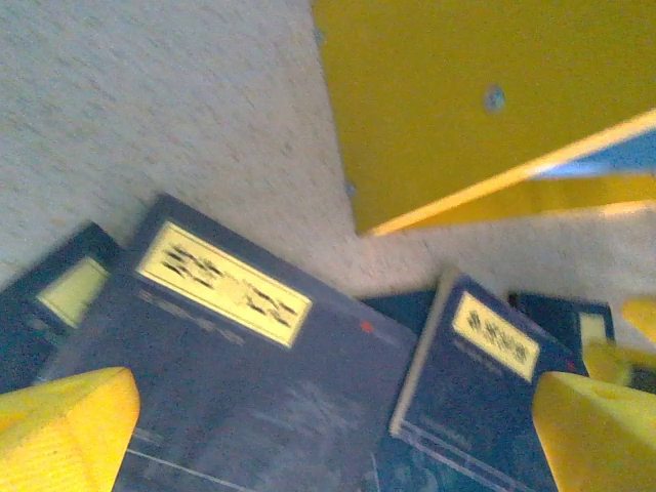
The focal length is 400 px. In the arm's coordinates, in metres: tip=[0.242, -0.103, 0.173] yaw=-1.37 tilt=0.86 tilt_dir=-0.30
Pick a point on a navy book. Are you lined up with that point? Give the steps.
Navy book: at (270, 374)
Spot straight below the gripper: (206, 366)
Offset right in the image ≈ 0.036 m
Offset up in the image ≈ -0.004 m
Image right, in the arm's axes = (cos(yaw), sin(yaw)) = (cos(-1.37), sin(-1.37)) = (0.199, -0.980)
Image up, in the arm's axes = (-sin(yaw), cos(yaw)) = (0.980, 0.199)
Move = offset right * image right + offset up * image up = 0.036 * (0.199, -0.980) + (-0.004) * (0.980, 0.199) = (0.003, -0.036) m
Target = tip + move = (0.242, -0.103) + (0.003, -0.036) = (0.245, -0.139) m
Length of the move = sqrt(0.003^2 + (-0.036)^2) = 0.036 m
Lined up (within 0.02 m)? 0.036 >= 0.02, so no
